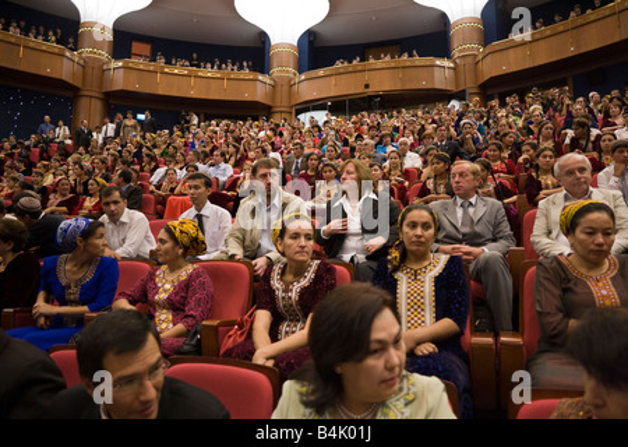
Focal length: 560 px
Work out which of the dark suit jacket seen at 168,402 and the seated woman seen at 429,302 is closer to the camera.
the dark suit jacket
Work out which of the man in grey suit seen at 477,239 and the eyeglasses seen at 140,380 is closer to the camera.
the eyeglasses
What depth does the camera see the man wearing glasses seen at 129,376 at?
about 146 centimetres
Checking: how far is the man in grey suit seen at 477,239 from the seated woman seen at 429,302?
about 93 centimetres
